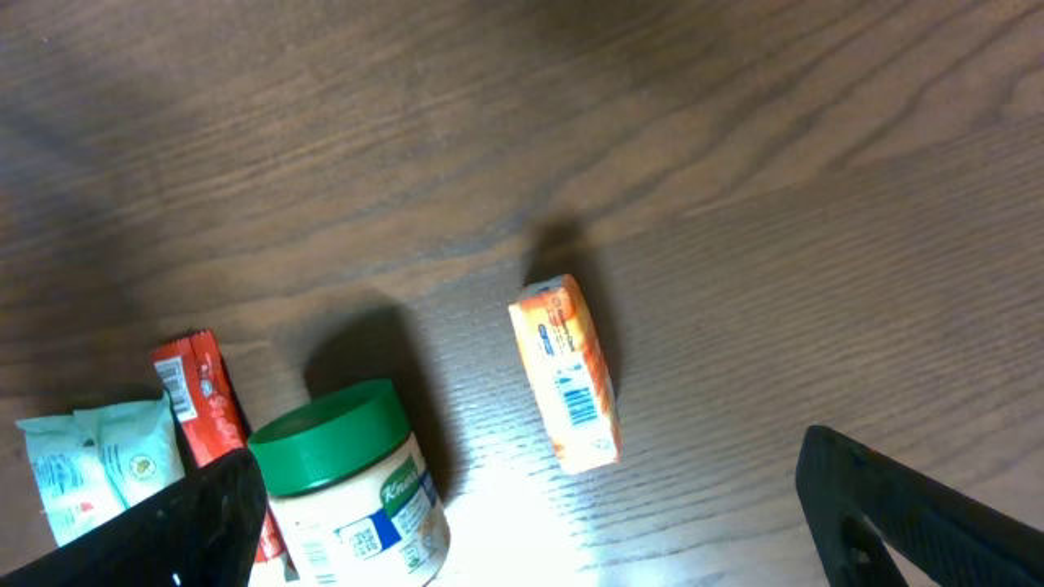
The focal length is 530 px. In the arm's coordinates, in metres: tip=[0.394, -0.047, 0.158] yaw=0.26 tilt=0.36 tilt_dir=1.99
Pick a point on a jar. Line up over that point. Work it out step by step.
Jar: at (353, 498)
Going straight down, the gripper lands at: (536, 359)
Error right in the image: about -0.072 m
Error up in the image: about -0.055 m
Image right, in the arm's axes = (cos(yaw), sin(yaw)) = (cos(0.26), sin(0.26)) = (0.966, 0.257)
Image up, in the arm's axes = (-sin(yaw), cos(yaw)) = (-0.257, 0.966)
Move = error right * image right + error up * image up = -0.072 * (0.966, 0.257) + (-0.055) * (-0.257, 0.966) = (-0.055, -0.072) m
New position = tip + move = (0.394, -0.047) + (-0.055, -0.072) = (0.339, -0.119) m
Length of the move = sqrt((-0.055)^2 + (-0.072)^2) = 0.091 m
Lined up before moving (within 0.02 m)? 0.091 >= 0.02, so no
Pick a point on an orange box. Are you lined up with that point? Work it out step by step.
Orange box: at (560, 349)
Going straight down, the gripper lands at: (536, 359)
Error right in the image: about 0.009 m
Error up in the image: about 0.004 m
Image right, in the arm's axes = (cos(yaw), sin(yaw)) = (cos(0.26), sin(0.26)) = (0.966, 0.257)
Image up, in the arm's axes = (-sin(yaw), cos(yaw)) = (-0.257, 0.966)
Move = error right * image right + error up * image up = 0.009 * (0.966, 0.257) + 0.004 * (-0.257, 0.966) = (0.008, 0.006) m
New position = tip + move = (0.394, -0.047) + (0.008, 0.006) = (0.402, -0.041) m
Length of the move = sqrt(0.008^2 + 0.006^2) = 0.010 m
Lined up (within 0.02 m)? 0.010 < 0.02, so yes
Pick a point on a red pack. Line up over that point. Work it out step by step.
Red pack: at (186, 359)
Going straight down, the gripper lands at: (536, 359)
Error right in the image: about -0.178 m
Error up in the image: about -0.014 m
Image right, in the arm's axes = (cos(yaw), sin(yaw)) = (cos(0.26), sin(0.26)) = (0.966, 0.257)
Image up, in the arm's axes = (-sin(yaw), cos(yaw)) = (-0.257, 0.966)
Move = error right * image right + error up * image up = -0.178 * (0.966, 0.257) + (-0.014) * (-0.257, 0.966) = (-0.168, -0.059) m
New position = tip + move = (0.394, -0.047) + (-0.168, -0.059) = (0.226, -0.106) m
Length of the move = sqrt((-0.168)^2 + (-0.059)^2) = 0.178 m
Lined up before moving (within 0.02 m)? 0.178 >= 0.02, so no
